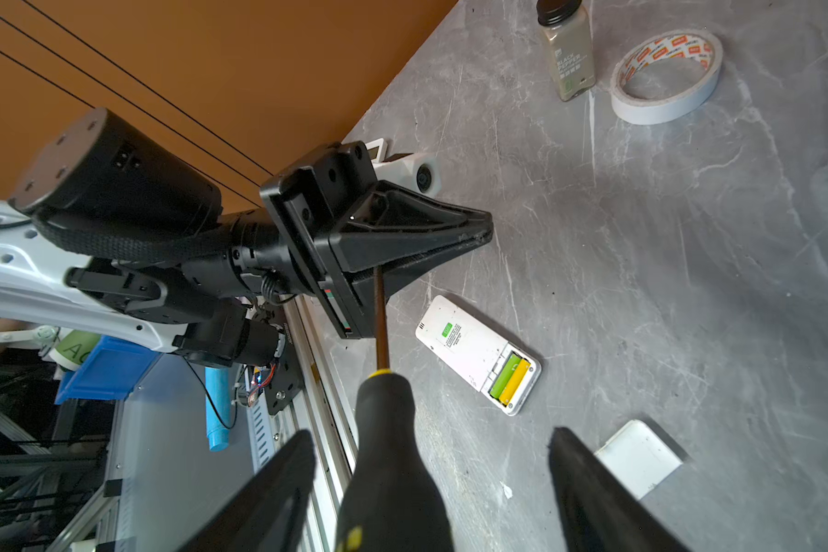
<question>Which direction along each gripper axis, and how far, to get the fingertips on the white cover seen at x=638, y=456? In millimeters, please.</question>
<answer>159 millimeters right / 138 millimeters down / 86 millimeters forward.</answer>
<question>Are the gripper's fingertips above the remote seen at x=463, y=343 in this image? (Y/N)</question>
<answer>N.</answer>
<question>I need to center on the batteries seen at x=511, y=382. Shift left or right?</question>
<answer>Right.</answer>
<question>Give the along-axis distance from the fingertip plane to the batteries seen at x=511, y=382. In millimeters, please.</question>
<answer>Approx. 151 millimeters.</answer>
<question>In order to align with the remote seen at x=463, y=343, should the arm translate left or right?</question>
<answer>Right.</answer>
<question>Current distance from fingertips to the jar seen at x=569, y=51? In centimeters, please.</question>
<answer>Approx. 39.7 centimeters.</answer>
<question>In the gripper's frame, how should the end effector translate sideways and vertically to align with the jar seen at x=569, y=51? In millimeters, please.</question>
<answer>156 millimeters right / 133 millimeters up.</answer>
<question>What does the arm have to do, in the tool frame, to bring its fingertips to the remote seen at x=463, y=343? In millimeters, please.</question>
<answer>37 millimeters right / 127 millimeters down / 197 millimeters forward.</answer>
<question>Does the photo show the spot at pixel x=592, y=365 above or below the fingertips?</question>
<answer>Above.</answer>
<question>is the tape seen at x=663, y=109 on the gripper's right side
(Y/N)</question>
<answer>Y.</answer>
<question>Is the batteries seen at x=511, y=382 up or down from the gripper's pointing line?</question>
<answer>Down.</answer>
